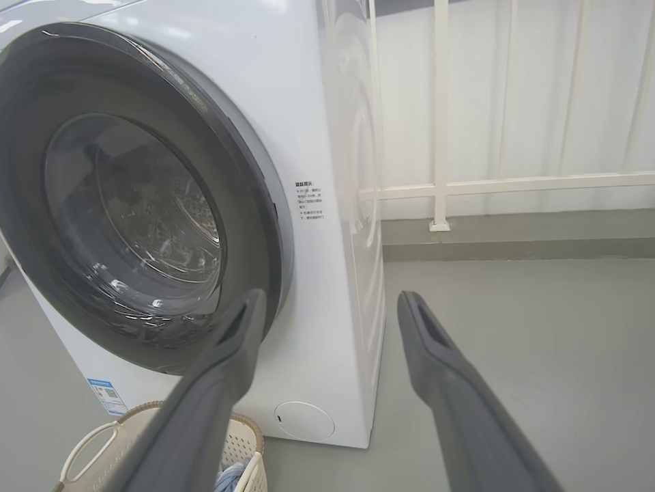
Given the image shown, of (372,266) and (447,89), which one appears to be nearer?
(372,266)

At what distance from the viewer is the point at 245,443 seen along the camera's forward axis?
541mm

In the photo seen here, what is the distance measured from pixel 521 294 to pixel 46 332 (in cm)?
161.9

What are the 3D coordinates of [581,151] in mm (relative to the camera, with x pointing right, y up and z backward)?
(850, 317, -1150)

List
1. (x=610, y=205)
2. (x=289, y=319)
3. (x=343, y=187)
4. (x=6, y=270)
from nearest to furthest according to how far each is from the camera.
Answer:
1. (x=343, y=187)
2. (x=289, y=319)
3. (x=610, y=205)
4. (x=6, y=270)

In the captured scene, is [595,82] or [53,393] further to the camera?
[595,82]

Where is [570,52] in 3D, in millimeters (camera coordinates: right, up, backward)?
(755, 601, -1079)

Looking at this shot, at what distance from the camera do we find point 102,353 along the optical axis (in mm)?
622

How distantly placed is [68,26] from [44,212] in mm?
291

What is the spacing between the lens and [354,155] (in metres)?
0.490

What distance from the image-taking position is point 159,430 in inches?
2.26

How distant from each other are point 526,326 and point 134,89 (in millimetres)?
948

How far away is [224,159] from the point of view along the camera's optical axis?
0.352m

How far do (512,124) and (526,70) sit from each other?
0.167 m

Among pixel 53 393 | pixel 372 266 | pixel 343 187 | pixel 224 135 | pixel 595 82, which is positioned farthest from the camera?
pixel 595 82

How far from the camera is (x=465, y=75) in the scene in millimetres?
1196

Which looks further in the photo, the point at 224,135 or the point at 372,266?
the point at 372,266

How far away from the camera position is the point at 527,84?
1.148 meters

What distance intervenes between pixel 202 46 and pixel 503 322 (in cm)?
89.3

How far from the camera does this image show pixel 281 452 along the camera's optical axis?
2.004 ft

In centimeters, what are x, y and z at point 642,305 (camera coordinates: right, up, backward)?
(83.0, -15.5, -86.7)

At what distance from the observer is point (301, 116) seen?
0.368 meters

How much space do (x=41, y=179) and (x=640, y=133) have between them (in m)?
1.515
